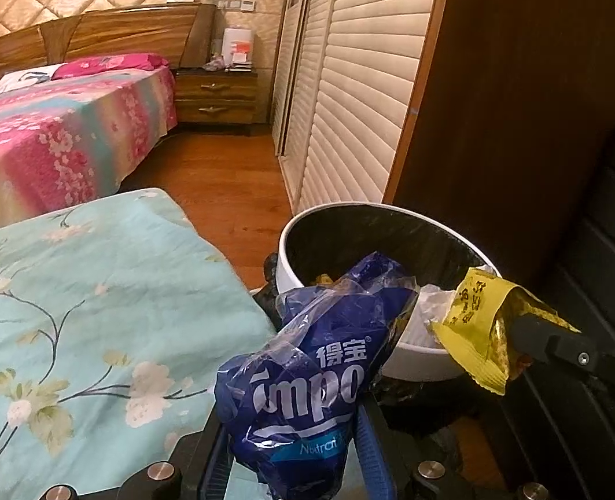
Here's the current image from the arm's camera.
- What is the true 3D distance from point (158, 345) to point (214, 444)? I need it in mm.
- My estimate is 139 millimetres.
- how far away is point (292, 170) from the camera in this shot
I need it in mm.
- Looks like 1402 millimetres.
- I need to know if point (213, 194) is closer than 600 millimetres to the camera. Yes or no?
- No
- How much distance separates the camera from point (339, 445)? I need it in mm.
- About 94 millimetres from the camera.
